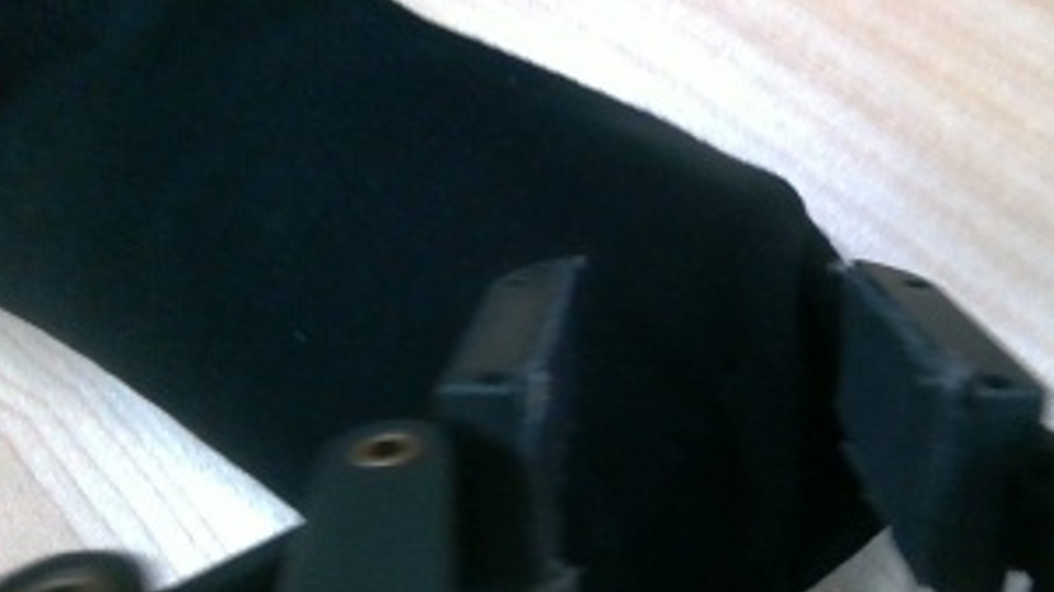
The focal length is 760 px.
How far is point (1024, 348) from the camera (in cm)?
12.6
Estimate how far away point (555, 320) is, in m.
0.085
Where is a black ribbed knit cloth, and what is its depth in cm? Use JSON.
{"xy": [232, 173], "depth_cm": 13.2}
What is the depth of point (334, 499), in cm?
6.2
